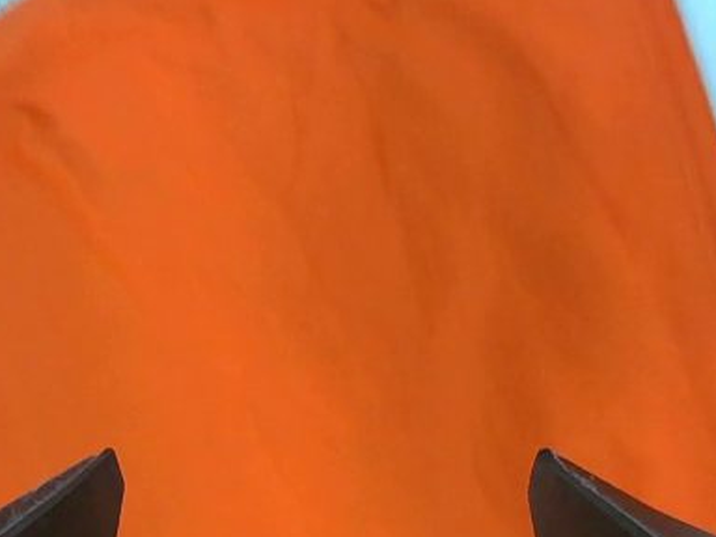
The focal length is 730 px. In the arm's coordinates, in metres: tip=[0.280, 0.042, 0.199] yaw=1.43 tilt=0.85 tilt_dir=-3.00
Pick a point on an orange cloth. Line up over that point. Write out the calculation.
Orange cloth: at (325, 220)
Spot straight below the gripper: (451, 394)
Offset right in the picture ≈ -0.058 m
Offset up in the picture ≈ 0.080 m
Picture right, in the arm's axes = (cos(yaw), sin(yaw)) = (cos(1.43), sin(1.43)) = (0.140, 0.990)
Picture up, in the arm's axes = (-sin(yaw), cos(yaw)) = (-0.990, 0.140)
Move = offset right × picture right + offset up × picture up = -0.058 × (0.140, 0.990) + 0.080 × (-0.990, 0.140) = (-0.087, -0.046) m
New position = tip + move = (0.280, 0.042) + (-0.087, -0.046) = (0.193, -0.004) m
Length of the move = √((-0.087)² + (-0.046)²) = 0.098 m
Lined up to begin with (within 0.02 m)? 0.098 ≥ 0.02, so no
